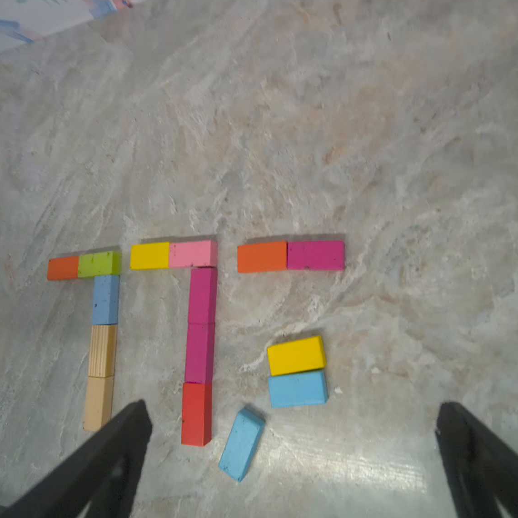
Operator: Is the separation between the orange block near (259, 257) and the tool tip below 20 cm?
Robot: Nope.
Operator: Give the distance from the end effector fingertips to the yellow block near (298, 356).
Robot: 0.225 m.
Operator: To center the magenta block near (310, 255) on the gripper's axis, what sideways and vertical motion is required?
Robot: Right 0.009 m and down 0.066 m.
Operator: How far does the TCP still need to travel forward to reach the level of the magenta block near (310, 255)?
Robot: 0.225 m.
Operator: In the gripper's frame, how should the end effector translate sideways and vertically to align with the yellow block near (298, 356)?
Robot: Left 0.003 m and down 0.147 m.
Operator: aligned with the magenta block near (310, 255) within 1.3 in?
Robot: Nope.
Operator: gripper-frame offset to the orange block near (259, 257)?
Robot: Left 0.048 m, down 0.076 m and forward 0.237 m.
